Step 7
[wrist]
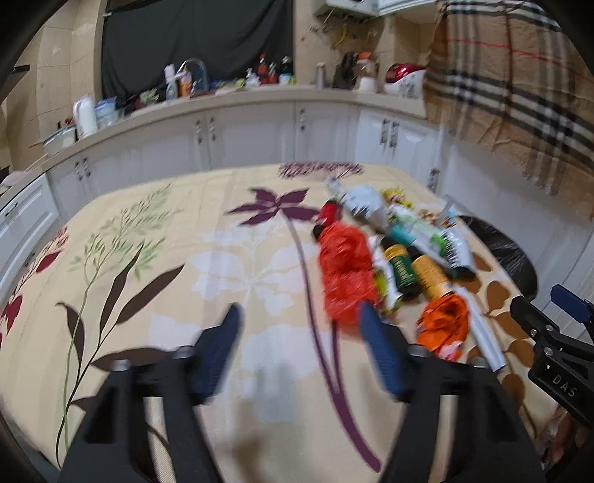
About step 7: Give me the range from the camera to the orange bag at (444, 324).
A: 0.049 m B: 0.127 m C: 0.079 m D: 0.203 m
B
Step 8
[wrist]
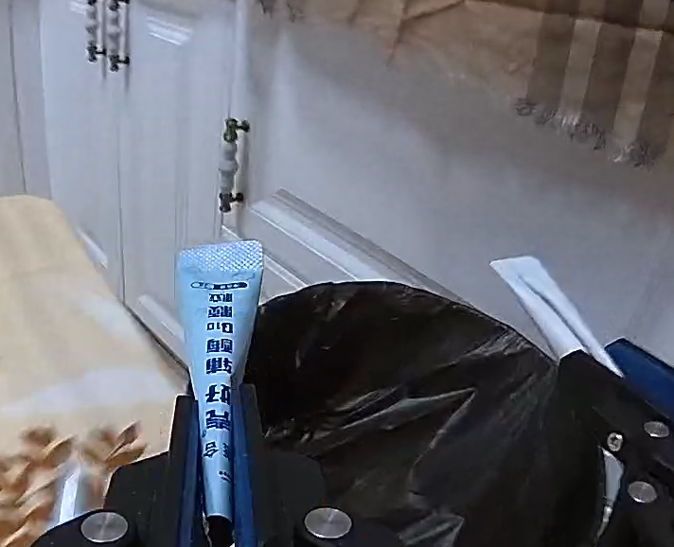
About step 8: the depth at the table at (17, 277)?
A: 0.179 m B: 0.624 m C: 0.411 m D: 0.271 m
D
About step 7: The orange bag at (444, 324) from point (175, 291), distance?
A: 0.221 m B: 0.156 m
A
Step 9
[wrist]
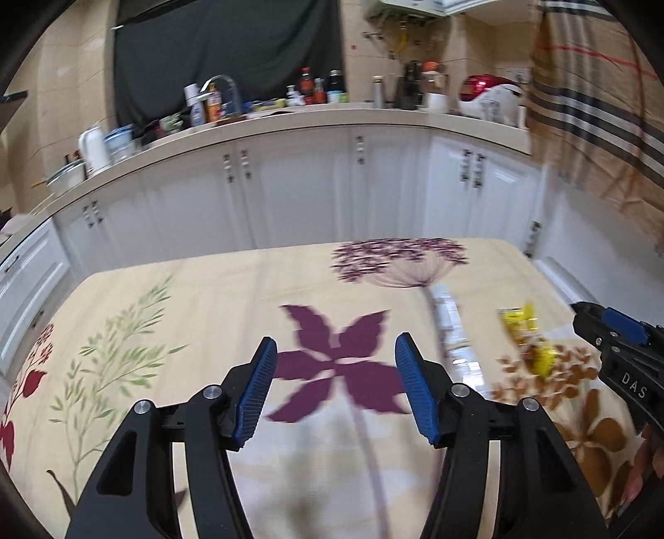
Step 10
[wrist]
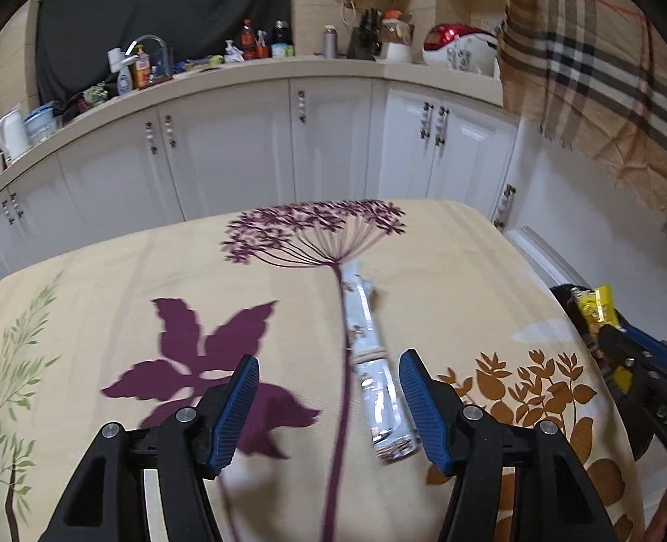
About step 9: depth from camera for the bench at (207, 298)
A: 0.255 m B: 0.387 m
A
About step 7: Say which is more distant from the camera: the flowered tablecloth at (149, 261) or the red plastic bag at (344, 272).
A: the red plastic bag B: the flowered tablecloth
B
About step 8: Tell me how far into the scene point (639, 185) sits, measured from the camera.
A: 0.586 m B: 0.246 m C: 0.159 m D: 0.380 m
D
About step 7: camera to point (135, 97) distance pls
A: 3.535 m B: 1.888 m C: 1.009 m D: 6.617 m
C
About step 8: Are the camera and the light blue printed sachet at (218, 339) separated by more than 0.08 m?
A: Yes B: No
A
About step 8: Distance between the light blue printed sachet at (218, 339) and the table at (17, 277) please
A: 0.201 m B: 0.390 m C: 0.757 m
A
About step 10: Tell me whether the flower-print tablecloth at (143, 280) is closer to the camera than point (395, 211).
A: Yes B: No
A
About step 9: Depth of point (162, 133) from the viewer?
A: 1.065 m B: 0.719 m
A
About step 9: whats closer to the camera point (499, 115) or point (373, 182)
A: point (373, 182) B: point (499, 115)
B
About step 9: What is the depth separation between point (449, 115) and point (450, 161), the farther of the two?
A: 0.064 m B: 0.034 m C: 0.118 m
C
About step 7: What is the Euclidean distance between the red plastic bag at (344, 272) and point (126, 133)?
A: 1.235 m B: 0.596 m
A
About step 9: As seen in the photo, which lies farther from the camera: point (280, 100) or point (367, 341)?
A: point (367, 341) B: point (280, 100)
B
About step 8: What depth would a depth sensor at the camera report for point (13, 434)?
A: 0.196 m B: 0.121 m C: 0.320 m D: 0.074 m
A
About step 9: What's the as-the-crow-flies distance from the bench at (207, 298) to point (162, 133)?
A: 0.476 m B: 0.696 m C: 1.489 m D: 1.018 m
C
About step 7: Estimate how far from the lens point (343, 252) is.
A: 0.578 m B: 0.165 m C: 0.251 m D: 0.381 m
B
